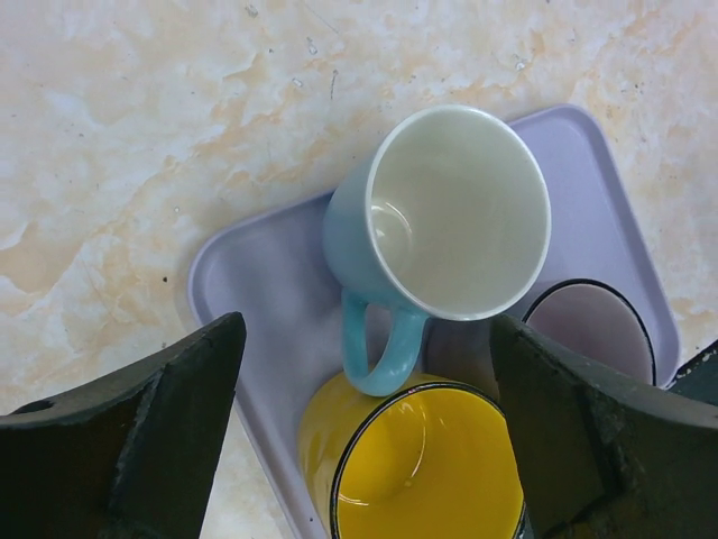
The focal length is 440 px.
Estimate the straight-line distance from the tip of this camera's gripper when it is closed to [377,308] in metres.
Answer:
0.110

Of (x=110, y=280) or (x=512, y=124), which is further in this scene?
(x=512, y=124)

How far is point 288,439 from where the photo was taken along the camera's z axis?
0.773ft

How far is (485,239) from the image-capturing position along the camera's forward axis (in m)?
0.201

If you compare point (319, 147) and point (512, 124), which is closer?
point (319, 147)

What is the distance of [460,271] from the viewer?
0.683ft

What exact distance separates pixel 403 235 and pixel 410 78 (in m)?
0.106

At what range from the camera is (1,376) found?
0.198 metres

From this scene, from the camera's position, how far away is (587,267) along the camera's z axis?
31.7 cm

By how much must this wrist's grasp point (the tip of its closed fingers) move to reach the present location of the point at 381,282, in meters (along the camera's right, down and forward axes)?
(0.005, -0.015, 0.010)

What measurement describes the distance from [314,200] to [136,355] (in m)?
0.123

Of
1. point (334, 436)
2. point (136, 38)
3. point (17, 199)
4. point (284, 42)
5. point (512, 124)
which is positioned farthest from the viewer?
point (512, 124)

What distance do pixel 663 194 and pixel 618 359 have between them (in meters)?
0.205

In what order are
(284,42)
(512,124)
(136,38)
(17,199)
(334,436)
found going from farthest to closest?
(512,124)
(284,42)
(136,38)
(17,199)
(334,436)

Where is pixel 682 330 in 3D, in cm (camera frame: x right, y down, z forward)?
(25.6, 4.9, 34.9)

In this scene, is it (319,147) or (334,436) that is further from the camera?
(319,147)

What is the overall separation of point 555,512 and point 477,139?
13.8 cm

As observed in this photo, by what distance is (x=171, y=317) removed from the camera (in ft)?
0.733

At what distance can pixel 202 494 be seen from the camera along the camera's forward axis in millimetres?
113

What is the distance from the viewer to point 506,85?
308 millimetres

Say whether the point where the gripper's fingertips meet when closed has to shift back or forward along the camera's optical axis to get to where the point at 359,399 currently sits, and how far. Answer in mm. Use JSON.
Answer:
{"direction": "forward", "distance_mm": 32}

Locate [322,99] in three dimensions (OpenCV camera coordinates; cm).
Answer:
(-2.5, -10.2, 26.0)

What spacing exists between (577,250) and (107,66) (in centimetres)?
31.3

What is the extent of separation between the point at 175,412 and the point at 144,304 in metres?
0.141

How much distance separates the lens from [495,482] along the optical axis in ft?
0.639

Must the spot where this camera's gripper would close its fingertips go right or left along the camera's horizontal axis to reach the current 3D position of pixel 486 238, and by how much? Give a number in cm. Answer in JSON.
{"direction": "right", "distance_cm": 5.5}

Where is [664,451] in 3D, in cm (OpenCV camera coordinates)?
(4.3, 2.6, 6.2)
